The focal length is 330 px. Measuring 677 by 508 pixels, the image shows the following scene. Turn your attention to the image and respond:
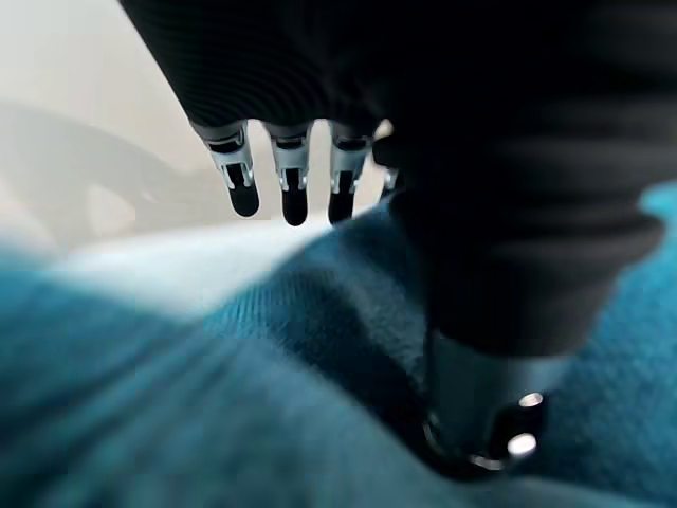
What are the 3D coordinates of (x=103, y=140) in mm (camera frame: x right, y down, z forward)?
(-133, -73, 182)

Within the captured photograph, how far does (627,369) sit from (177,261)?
0.732 feet

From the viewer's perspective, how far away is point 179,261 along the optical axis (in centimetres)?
21.3

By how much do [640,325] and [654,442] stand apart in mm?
31

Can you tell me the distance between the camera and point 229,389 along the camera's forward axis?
6.6 centimetres

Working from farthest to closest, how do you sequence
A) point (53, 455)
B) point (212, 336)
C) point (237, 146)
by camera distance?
1. point (237, 146)
2. point (212, 336)
3. point (53, 455)

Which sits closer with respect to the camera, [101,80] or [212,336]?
[212,336]

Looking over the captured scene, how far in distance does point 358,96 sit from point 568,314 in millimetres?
67

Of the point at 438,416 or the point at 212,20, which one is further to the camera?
the point at 438,416

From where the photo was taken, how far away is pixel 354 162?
0.156 metres

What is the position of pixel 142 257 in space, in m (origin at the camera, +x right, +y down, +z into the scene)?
(-0.122, -0.009, 0.200)

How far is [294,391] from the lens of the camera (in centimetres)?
7.0

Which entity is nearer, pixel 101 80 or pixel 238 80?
pixel 238 80

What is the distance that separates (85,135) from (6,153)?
3.5cm

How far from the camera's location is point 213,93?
0.099 m

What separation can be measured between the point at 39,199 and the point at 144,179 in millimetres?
50

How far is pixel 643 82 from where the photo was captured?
0.047 metres

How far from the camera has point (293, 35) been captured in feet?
0.257

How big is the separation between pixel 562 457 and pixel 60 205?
0.781 ft

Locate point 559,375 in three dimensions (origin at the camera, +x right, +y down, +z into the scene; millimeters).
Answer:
(50, 24, 78)

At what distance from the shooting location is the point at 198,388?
0.203ft

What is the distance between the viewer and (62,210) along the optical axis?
17.6 centimetres

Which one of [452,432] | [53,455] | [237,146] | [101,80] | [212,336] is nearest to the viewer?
[53,455]
